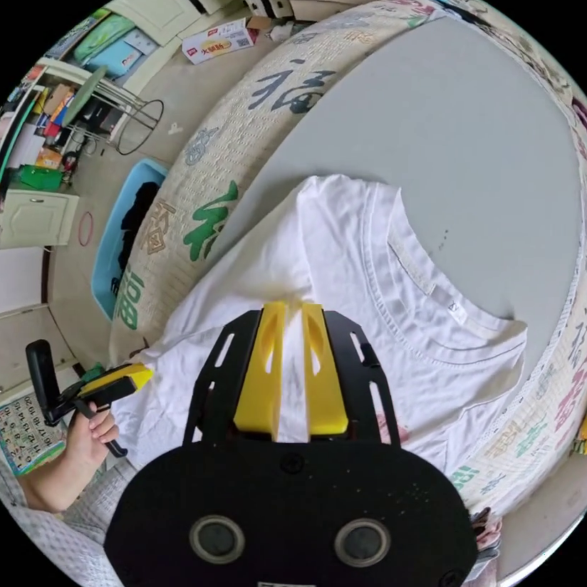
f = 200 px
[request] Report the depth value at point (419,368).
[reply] As far as I can tell, point (419,368) is 9.0 inches from the camera.
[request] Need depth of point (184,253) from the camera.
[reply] As far as I can tell, point (184,253) is 11.7 inches from the camera.
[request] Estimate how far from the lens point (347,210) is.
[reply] Looking through the camera, point (347,210) is about 8.7 inches away.
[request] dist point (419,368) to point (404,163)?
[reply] Point (419,368) and point (404,163) sit about 10.8 inches from each other.
